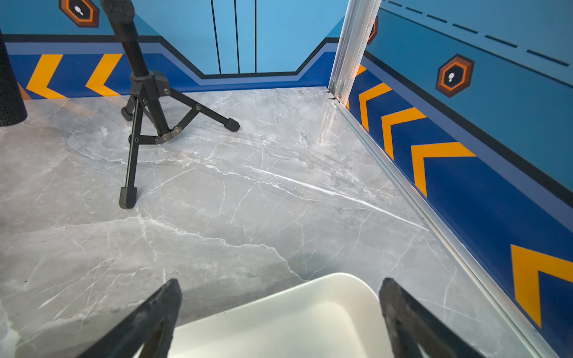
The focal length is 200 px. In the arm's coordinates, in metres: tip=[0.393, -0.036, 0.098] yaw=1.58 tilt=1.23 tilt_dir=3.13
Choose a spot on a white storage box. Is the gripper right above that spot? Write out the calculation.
White storage box: pixel (278, 319)
Where the gripper would land: (273, 326)
Offset right in the image ≈ 0.004 m
Offset up in the image ≈ 0.004 m
Image right, in the arm's axes = (cos(yaw), sin(yaw)) = (cos(1.58), sin(1.58)) = (-0.009, 1.000)
Image up, in the arm's axes = (-sin(yaw), cos(yaw)) = (-1.000, -0.009)
Move = offset right * image right + offset up * image up = 0.004 * (-0.009, 1.000) + 0.004 * (-1.000, -0.009) = (-0.004, 0.004) m
Target = tip + move = (0.393, -0.036) + (-0.004, 0.004) = (0.389, -0.032) m
Length of the move = sqrt((-0.004)^2 + 0.004^2) = 0.006 m
Lined up (within 0.02 m)? 0.006 < 0.02, so yes
